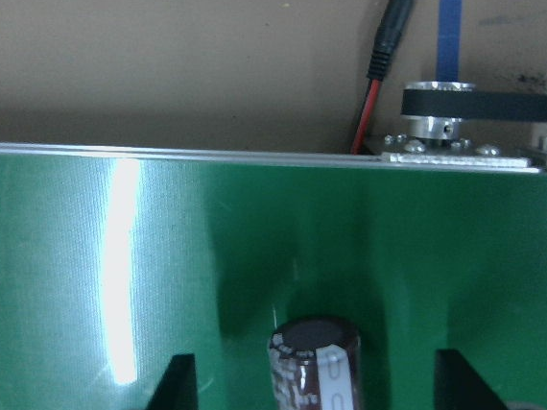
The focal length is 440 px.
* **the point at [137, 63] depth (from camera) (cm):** 20.9
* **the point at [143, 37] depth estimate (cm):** 20.6
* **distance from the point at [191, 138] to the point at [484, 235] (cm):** 13.6
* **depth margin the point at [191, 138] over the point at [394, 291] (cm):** 5.8
